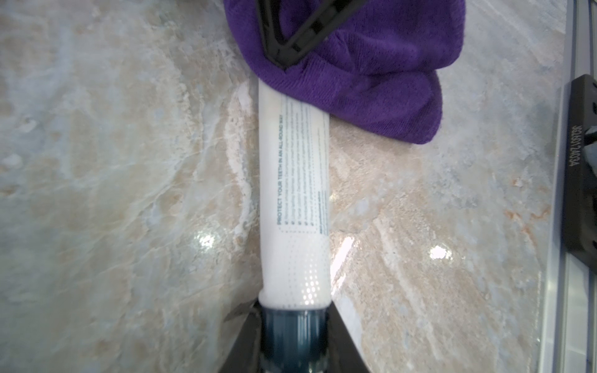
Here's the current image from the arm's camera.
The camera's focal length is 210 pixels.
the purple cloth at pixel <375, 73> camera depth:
13 cm
